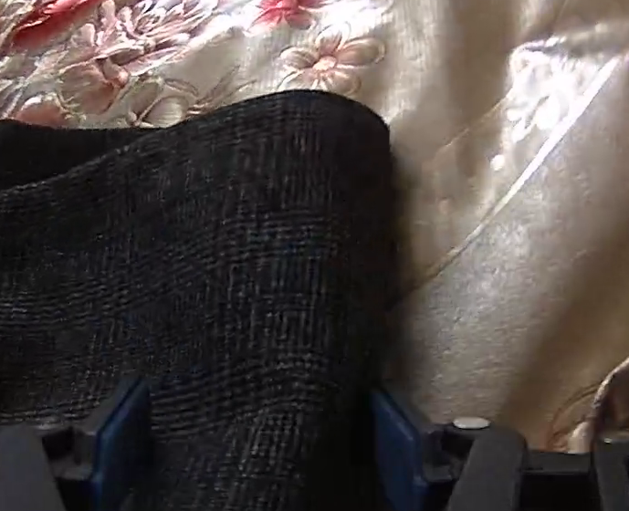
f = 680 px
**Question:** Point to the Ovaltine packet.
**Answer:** I don't see an Ovaltine packet.

